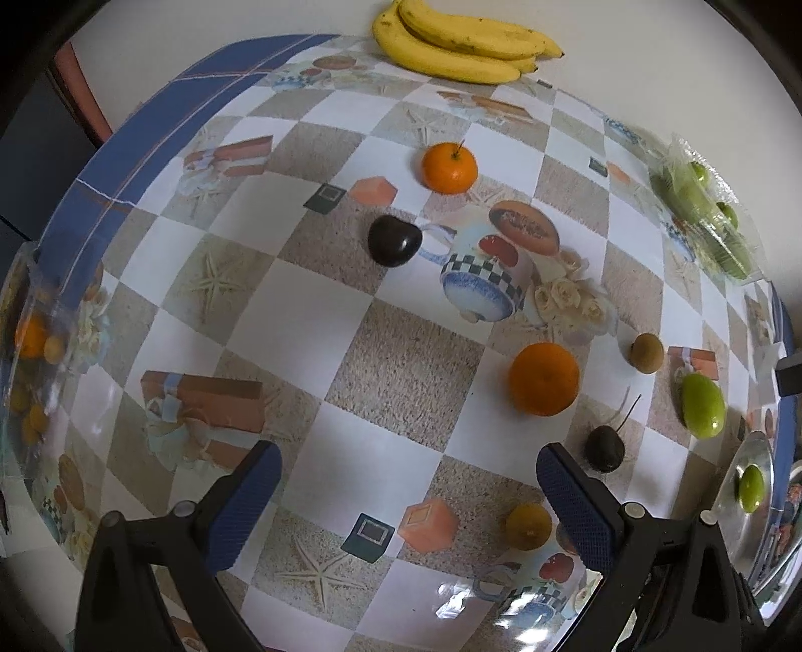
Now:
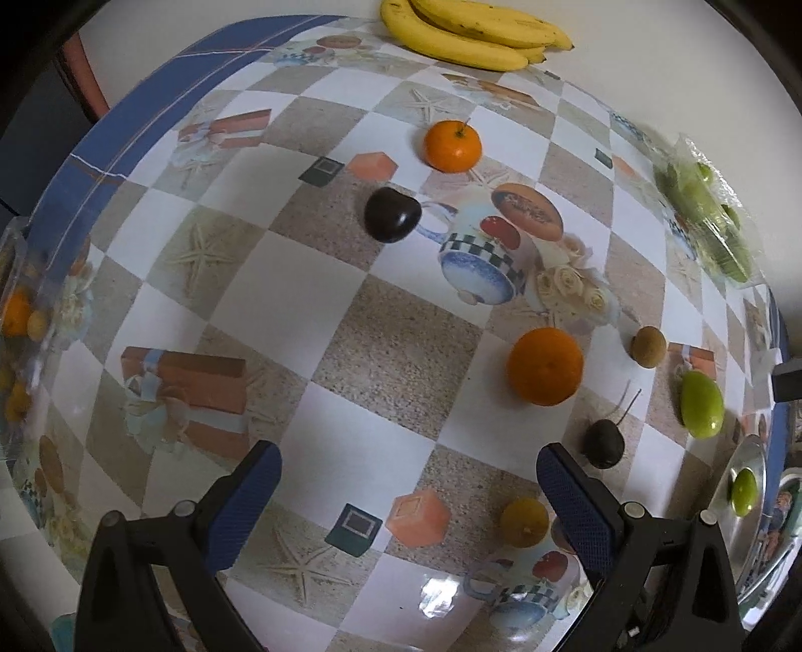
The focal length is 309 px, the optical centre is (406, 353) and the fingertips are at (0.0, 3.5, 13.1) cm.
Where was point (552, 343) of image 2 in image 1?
[549, 357]
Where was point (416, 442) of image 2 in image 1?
[424, 454]
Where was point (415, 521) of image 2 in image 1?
[425, 528]
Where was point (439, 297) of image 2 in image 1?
[442, 317]
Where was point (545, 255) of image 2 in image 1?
[542, 270]
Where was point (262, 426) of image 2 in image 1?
[280, 443]
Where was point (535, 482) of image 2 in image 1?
[538, 486]
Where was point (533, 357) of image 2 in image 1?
[531, 370]
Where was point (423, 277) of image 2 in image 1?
[426, 298]
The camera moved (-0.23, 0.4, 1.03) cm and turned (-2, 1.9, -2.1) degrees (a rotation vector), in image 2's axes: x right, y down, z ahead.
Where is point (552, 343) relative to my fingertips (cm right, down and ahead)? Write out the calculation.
In image 1: (549, 357)
Lens distortion: small
Without the rotation = (549, 357) rotated by (2, -1.9, 2.1) degrees = (537, 351)
Shift in x = 537 − 552 = -15 px
Pixels from centre = 537 − 406 = 131 px
Depth = (focal length × move right − pixels from centre × move ahead) ÷ shift = (309 × (-0.23) − 131 × 1.03) ÷ (-15) = (-71.07 − 134.93) ÷ (-15) = -206 ÷ (-15) = 13.7 cm
Right of the camera ≈ 7.0 cm
Down from the camera ≈ -0.4 cm
From the fingertips = (right, down, depth) − fingertips = (7.0, -0.4, 13.7) − (0.0, 3.5, 13.1) = (7.0, -3.9, 0.6) cm
Between the fingers? no
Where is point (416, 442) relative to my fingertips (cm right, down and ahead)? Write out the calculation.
In image 1: (424, 454)
Lens distortion: small
Without the rotation = (424, 454) rotated by (2, -1.9, 2.1) degrees = (410, 442)
Shift in x = 410 − 416 = -6 px, too small to triangulate
Depth ≈ 14.2 cm
Right of the camera = (x − centre x) × depth ÷ focal length = (416 − 406) × 14.2 ÷ 309 = 0.5 cm
Down from the camera = (y − centre y) × depth ÷ focal length = (442 − 353) × 14.2 ÷ 309 = 4.1 cm
From the fingertips = (right, down, depth) − fingertips = (0.5, 4.1, 14.2) − (0.0, 3.5, 13.1) = (0.5, 0.6, 1.1) cm
Between the fingers? maybe
